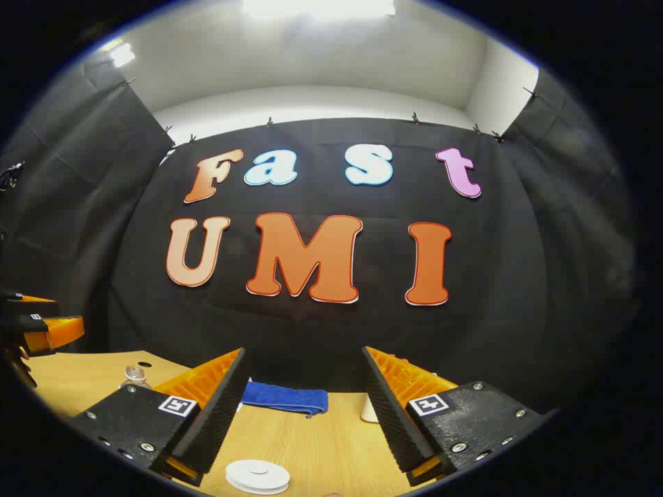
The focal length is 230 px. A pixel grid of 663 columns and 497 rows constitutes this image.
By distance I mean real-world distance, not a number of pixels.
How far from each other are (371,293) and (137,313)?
879 mm

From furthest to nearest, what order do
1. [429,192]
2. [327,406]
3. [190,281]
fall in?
[429,192], [190,281], [327,406]

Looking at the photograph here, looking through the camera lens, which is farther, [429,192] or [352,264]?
[429,192]

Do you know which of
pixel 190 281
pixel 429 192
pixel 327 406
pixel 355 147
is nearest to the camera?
pixel 327 406

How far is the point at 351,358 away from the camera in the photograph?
568mm

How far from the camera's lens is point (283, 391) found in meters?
0.510

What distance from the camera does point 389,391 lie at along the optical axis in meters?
0.089

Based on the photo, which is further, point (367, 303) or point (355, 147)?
point (355, 147)

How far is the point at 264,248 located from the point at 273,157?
49.0 centimetres

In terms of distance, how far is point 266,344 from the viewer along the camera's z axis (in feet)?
1.909

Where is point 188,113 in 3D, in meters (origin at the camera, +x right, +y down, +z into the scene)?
(-1.058, -1.234, 1.134)

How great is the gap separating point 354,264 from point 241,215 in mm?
435

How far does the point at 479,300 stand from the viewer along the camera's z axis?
57.7 cm

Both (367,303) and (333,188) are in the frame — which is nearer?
(367,303)

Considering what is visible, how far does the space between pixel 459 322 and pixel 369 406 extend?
1.257ft

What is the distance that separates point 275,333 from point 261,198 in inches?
20.92

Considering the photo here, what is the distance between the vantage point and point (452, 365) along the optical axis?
0.523 metres

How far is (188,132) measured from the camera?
45.57 inches

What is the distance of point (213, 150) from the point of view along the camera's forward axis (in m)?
0.917

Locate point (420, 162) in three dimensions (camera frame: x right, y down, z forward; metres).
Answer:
(0.385, -0.404, 0.806)

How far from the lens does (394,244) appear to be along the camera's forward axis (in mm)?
656

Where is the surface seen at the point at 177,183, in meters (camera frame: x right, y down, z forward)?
(-0.725, -0.369, 0.826)

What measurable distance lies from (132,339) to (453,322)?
1.187 m
